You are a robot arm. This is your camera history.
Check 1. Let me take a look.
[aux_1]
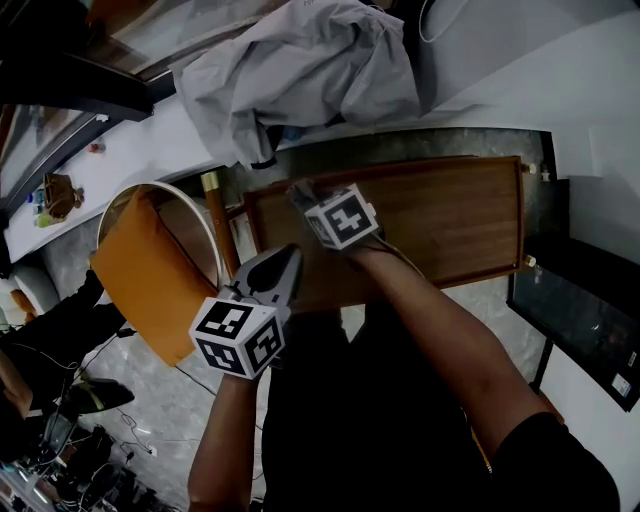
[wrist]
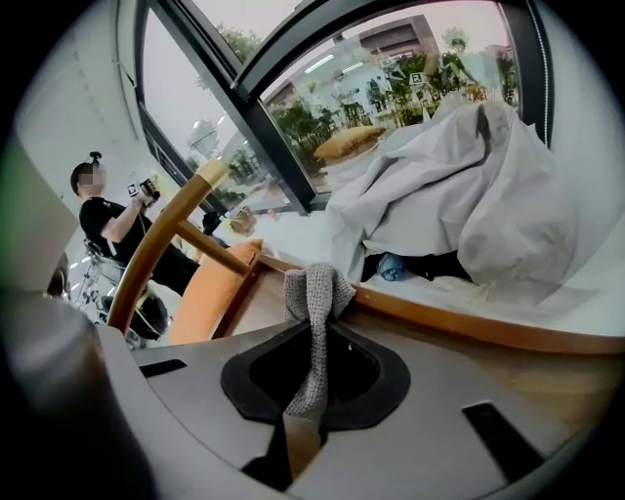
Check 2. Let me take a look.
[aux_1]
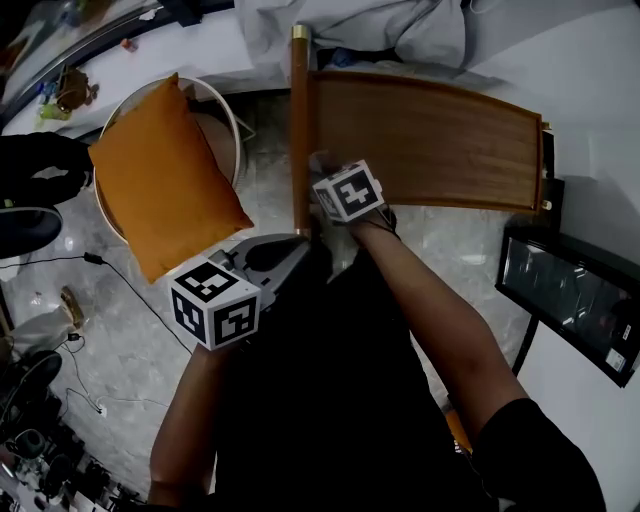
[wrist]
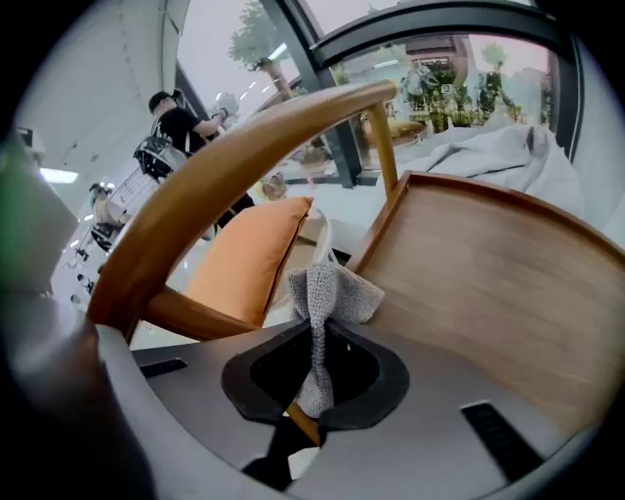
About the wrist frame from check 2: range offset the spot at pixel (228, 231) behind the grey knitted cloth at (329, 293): 16 inches
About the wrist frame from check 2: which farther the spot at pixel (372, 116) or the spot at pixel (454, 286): the spot at pixel (372, 116)
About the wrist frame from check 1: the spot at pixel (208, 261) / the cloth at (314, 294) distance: 28 inches
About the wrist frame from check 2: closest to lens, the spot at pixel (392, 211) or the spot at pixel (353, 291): the spot at pixel (353, 291)
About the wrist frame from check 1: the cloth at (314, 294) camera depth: 4 inches
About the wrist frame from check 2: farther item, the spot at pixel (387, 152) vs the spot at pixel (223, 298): the spot at pixel (223, 298)
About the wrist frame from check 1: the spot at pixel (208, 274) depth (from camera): 20 inches
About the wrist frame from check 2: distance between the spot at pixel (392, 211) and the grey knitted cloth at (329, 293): 5 inches
